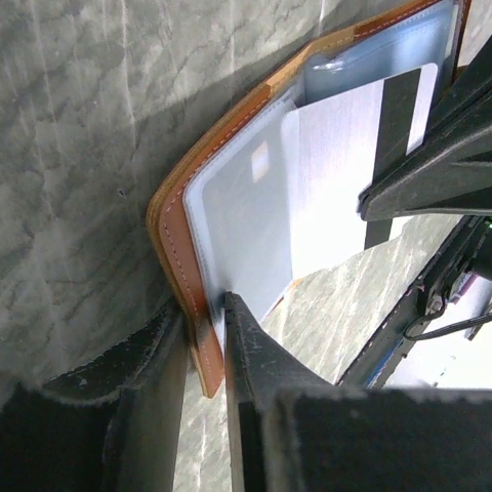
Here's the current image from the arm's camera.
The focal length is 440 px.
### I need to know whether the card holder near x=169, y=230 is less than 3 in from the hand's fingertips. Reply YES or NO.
YES.

